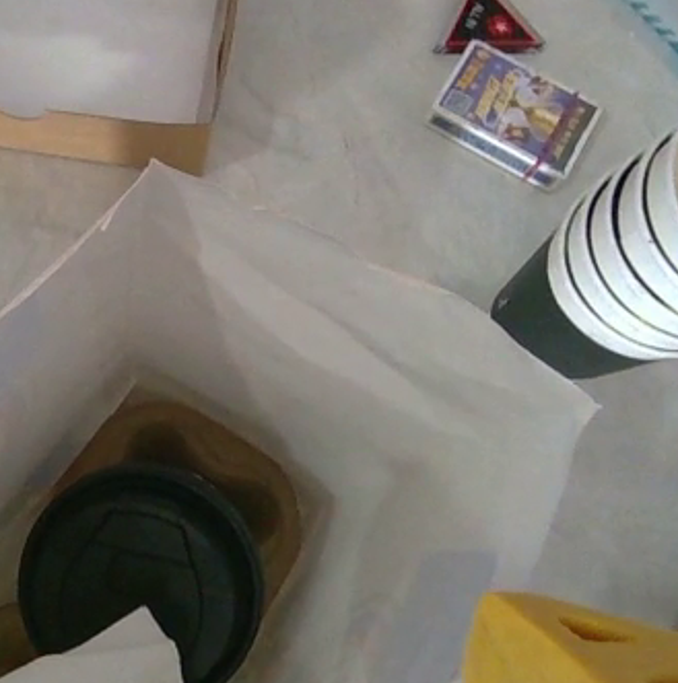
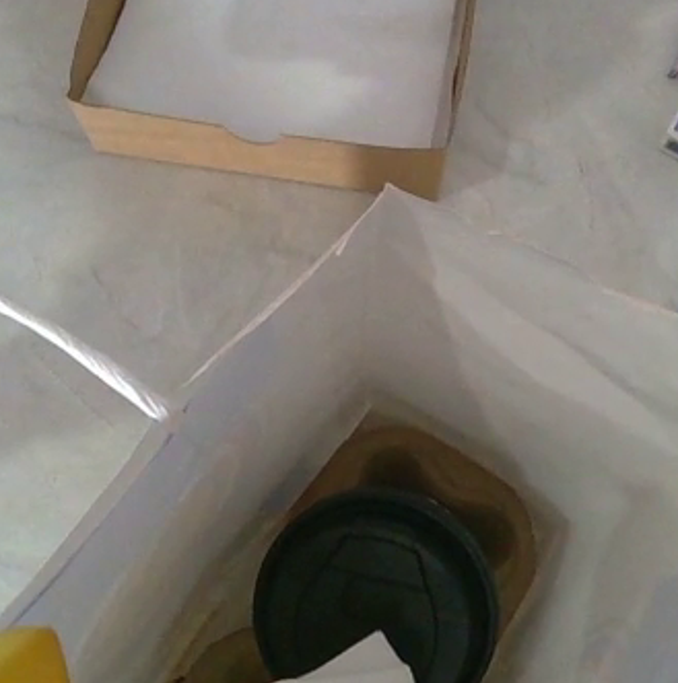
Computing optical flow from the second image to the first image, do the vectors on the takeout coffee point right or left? Left
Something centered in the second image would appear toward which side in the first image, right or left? Left
